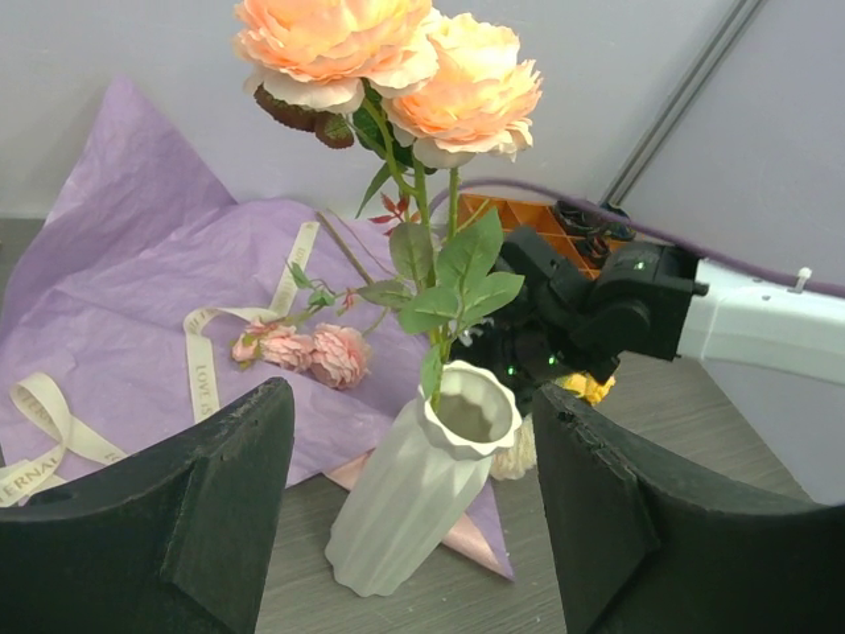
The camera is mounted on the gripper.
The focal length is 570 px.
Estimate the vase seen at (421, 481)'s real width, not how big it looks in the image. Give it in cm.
7.4 centimetres or so.

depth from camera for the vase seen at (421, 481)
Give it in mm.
370 millimetres or so.

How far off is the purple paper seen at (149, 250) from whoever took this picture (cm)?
I'd estimate 64.9 centimetres.

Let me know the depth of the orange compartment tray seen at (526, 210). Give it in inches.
Its depth is about 38.8 inches.

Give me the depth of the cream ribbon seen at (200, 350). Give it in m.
Approximately 0.579 metres.

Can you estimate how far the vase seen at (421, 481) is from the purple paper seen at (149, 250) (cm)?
Roughly 45.5 centimetres.

